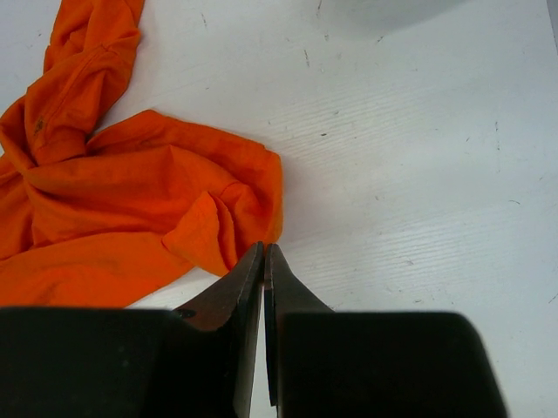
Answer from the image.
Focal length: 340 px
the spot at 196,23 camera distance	0.314 m
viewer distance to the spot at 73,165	0.311 m
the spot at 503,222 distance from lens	0.287 m
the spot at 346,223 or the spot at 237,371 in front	the spot at 237,371
